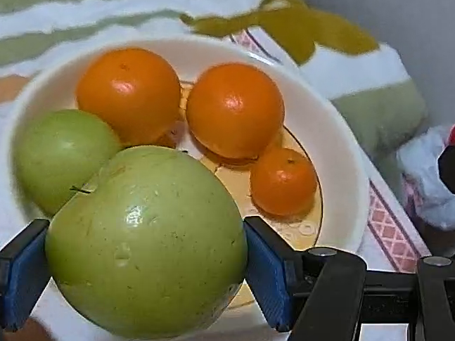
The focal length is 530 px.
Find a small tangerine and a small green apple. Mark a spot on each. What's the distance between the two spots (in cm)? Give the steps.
Small tangerine: pixel (284, 181), depth: about 26.8 cm
Small green apple: pixel (62, 159), depth: about 24.4 cm
Gap across the image: about 11.2 cm
Depth gap = 26.8 - 24.4 = 2.4 cm
Straight-line distance = sqrt(gap across the image^2 + depth gap^2) = sqrt(11.2^2 + 2.4^2) = 11.5 cm
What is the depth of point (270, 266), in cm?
11.5
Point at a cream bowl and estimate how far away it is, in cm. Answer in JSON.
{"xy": [344, 156], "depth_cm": 29.0}
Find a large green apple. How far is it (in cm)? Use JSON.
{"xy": [147, 240], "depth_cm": 11.6}
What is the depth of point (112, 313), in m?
0.118
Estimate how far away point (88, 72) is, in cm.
29.3
